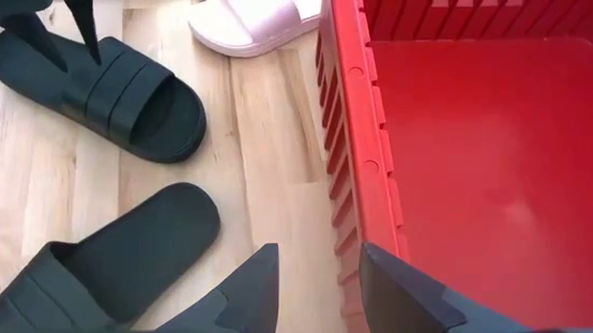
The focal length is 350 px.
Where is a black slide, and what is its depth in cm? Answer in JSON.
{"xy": [123, 96], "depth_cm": 36.1}
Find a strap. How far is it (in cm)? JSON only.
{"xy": [268, 16], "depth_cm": 43.2}
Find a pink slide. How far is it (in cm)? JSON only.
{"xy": [242, 27], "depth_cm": 44.0}
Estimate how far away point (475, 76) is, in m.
0.466
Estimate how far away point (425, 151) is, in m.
0.422
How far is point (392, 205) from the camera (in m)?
0.176
